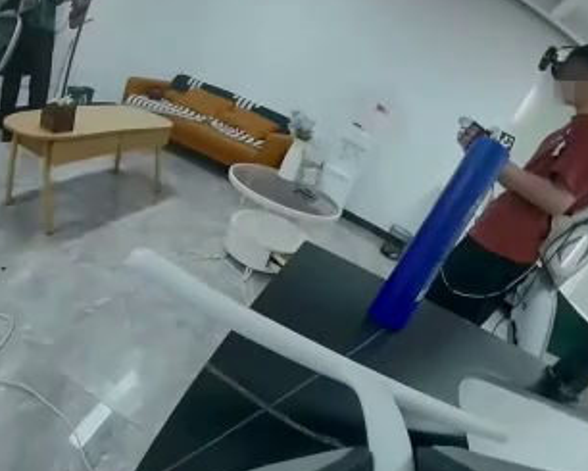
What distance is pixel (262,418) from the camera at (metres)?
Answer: I'd say 0.149 m.
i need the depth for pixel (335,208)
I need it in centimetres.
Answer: I'd estimate 164.7 cm.
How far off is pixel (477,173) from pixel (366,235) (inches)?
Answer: Close to 106.2 in.
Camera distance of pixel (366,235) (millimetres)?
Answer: It's roughly 2829 mm from the lens.
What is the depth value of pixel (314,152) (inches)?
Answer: Approximately 119.2 in.
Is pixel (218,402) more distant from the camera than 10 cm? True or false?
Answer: True.
